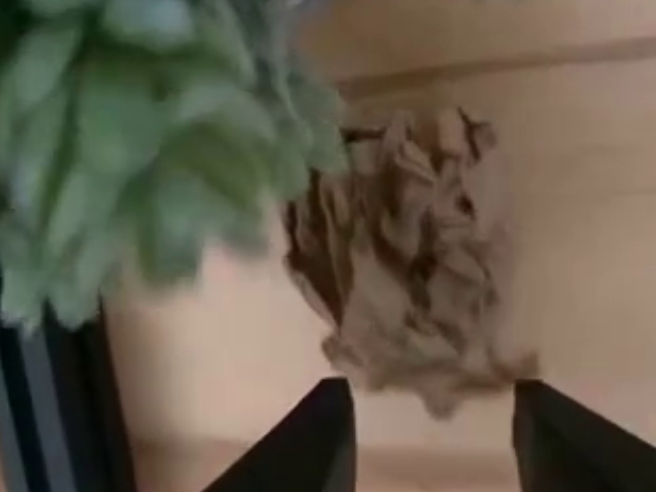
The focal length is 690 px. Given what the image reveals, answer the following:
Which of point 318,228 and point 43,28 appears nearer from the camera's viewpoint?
point 43,28

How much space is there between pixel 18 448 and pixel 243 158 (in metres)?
0.122

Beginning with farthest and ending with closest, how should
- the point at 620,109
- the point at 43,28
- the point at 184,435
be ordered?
1. the point at 184,435
2. the point at 620,109
3. the point at 43,28

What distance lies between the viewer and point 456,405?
0.142 metres

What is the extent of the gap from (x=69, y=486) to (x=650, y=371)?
13.1cm

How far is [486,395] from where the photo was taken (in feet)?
0.460

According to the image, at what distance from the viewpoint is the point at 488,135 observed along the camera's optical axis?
130 millimetres

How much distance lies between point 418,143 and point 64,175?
0.071 metres

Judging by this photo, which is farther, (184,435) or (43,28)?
(184,435)

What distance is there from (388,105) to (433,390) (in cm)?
5.8

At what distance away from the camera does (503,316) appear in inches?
5.38

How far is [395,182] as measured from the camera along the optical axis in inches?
4.98

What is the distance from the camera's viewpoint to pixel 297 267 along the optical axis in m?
0.133

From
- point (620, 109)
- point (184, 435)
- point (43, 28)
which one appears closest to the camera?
point (43, 28)

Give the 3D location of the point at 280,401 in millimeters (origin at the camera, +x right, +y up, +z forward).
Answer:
(-11, -35, 155)

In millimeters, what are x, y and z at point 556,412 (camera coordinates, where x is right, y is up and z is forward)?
(30, -22, 87)

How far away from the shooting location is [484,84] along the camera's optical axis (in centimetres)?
13.2

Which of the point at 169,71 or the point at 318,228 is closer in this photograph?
the point at 169,71

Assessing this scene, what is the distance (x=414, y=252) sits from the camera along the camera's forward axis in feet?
0.411

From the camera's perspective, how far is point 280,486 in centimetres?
6.8

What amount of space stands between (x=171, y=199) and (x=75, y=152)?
0.035ft

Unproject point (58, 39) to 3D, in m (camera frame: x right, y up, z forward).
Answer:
(-0.026, 0.020, 0.071)
